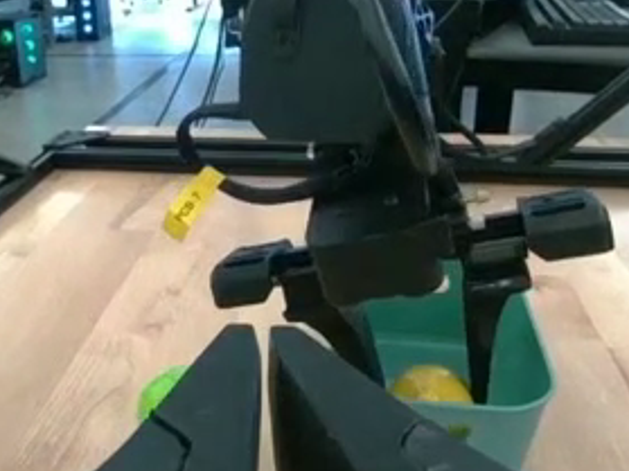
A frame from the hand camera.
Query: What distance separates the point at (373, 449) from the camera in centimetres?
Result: 7.0
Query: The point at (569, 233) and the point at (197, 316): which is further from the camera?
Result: point at (197, 316)
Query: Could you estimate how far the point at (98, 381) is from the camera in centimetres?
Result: 41.9
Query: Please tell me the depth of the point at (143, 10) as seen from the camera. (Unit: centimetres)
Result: 464.3
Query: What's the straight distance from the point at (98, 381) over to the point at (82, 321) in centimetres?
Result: 7.4
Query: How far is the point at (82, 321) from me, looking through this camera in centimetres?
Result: 48.1
